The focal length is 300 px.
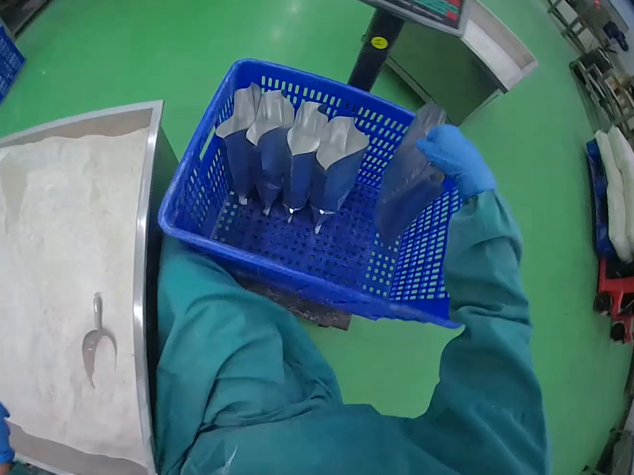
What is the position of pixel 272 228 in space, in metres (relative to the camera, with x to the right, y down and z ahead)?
(-0.129, -0.025, 0.861)

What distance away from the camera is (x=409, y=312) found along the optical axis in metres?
0.502

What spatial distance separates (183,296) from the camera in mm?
428

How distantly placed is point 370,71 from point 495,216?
439mm

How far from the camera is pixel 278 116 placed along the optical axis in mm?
701

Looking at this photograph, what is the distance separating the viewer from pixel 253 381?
41.7cm

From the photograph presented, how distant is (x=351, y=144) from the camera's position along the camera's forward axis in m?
0.745

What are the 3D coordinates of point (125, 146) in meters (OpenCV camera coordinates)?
(-0.444, -0.233, 0.576)

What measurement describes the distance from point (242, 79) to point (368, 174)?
1.576ft

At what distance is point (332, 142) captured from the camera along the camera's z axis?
0.725 m

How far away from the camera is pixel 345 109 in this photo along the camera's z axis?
654 mm

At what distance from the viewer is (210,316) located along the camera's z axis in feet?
1.403

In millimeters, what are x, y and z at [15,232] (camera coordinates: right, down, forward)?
(-804, -38, 488)

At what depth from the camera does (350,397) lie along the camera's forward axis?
1.097 m

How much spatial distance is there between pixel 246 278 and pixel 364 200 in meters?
0.439
